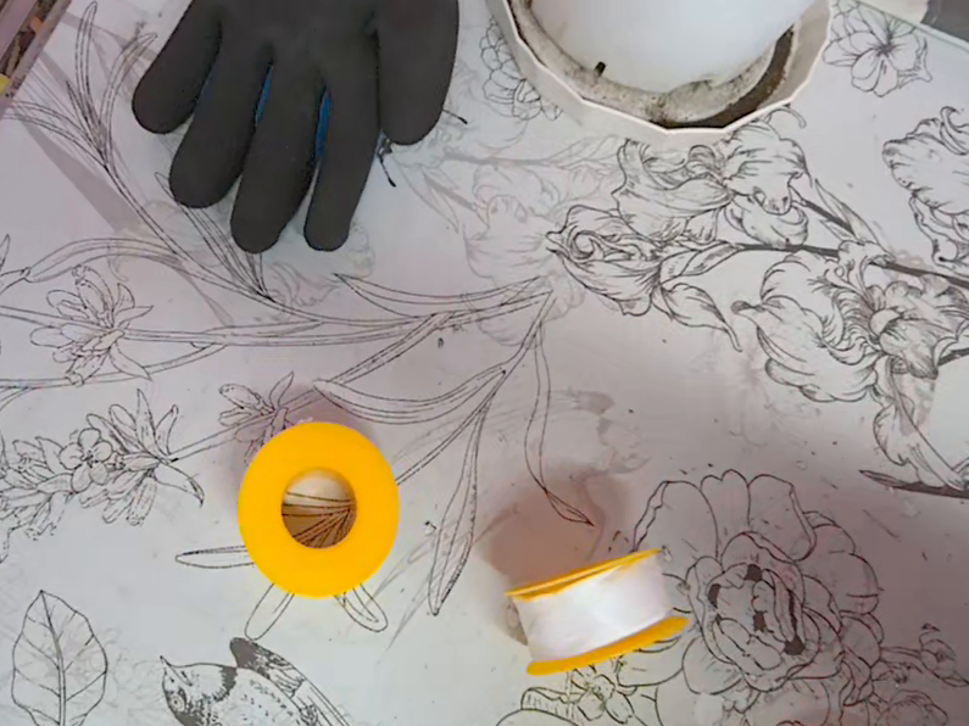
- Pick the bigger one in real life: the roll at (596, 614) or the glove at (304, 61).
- the glove
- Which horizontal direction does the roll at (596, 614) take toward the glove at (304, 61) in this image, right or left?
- left
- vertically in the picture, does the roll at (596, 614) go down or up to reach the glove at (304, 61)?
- up
